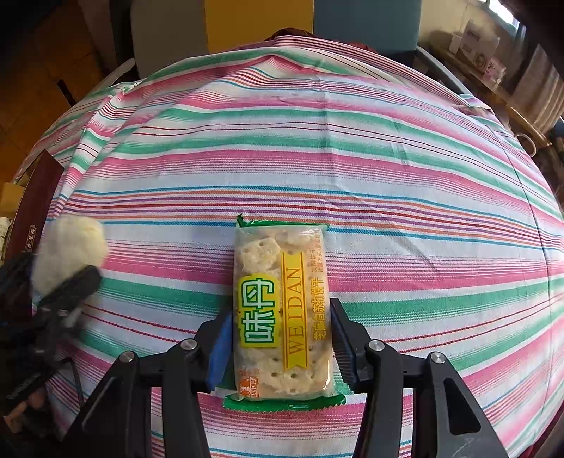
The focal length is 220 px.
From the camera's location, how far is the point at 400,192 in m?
0.149

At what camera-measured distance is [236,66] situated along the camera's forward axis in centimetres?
20.2

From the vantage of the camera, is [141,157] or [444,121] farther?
[444,121]

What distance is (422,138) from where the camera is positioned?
0.175 meters

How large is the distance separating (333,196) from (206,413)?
0.165m

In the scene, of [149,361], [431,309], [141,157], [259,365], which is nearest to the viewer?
[149,361]

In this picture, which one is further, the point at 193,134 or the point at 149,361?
the point at 193,134

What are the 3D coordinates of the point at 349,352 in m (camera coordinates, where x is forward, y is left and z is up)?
(0.078, -0.028, -0.044)

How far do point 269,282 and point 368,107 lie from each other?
0.706ft

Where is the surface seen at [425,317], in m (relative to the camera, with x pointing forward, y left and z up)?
(0.114, -0.095, -0.047)

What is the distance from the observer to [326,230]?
0.138 m

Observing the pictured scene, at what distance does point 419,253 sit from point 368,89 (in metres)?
0.218

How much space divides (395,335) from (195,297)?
124mm

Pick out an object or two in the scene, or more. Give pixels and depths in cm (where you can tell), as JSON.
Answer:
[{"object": "dark red box", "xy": [31, 211]}, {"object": "green-edged cracker packet", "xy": [282, 306], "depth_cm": 10.3}, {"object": "cloth", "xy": [317, 141], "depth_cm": 16.8}, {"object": "pouch", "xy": [66, 251]}]

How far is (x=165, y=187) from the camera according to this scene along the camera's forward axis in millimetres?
153

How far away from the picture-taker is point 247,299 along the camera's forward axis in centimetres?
10.4

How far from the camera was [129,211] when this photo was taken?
146 mm

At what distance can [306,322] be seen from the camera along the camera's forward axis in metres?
0.101
